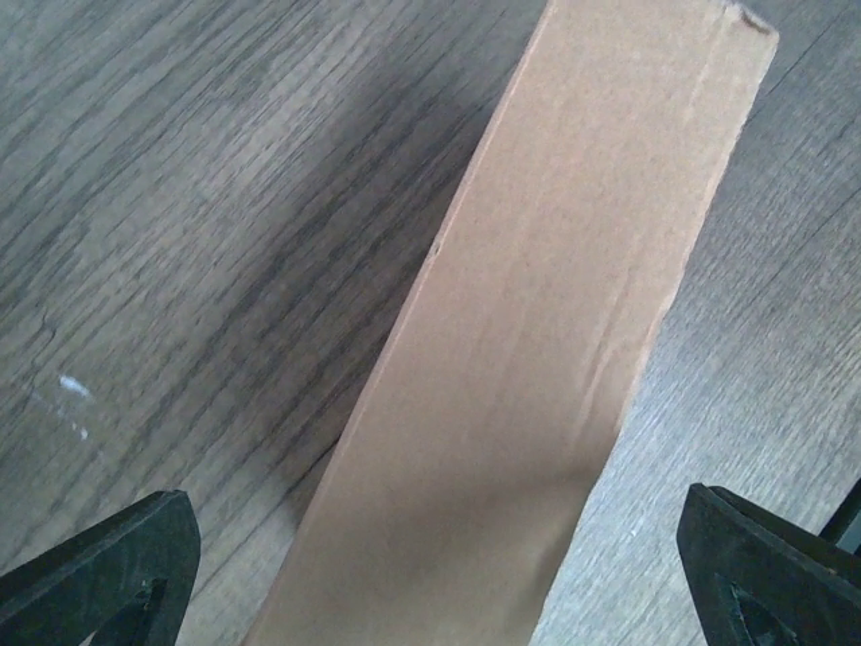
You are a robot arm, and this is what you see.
**How far off is the box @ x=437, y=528 from whoever took this picture?
A) 51 mm
B) 106 mm**
B)

**How much do I need to move up or down, in my own frame, to center the gripper on the box in millimetres? Roughly is fine.**
10 mm down

